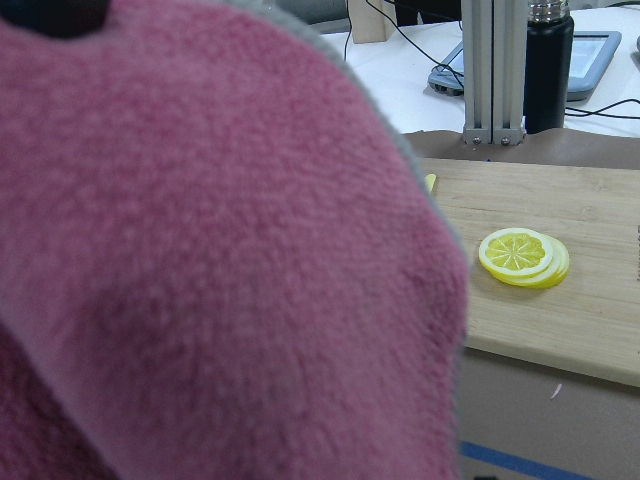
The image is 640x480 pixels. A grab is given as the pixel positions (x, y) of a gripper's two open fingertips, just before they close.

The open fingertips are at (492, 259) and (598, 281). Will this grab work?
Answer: No

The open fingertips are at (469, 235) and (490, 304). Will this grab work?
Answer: No

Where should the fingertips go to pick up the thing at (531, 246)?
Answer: [[468, 260], [580, 270]]

